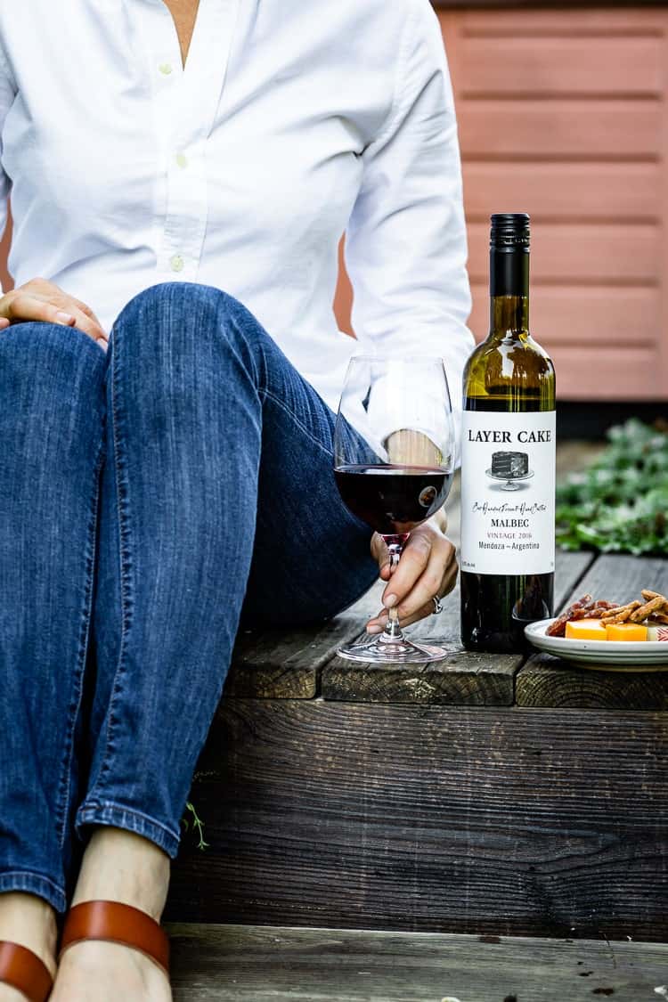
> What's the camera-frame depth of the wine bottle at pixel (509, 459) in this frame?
Depth: 153.6 cm.
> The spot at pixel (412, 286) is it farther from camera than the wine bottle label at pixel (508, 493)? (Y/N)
Y
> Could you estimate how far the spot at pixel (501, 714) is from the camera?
It's roughly 156.2 cm from the lens.
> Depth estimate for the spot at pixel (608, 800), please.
Close to 155.3 cm.
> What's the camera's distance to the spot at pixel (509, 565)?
154.8 cm from the camera.
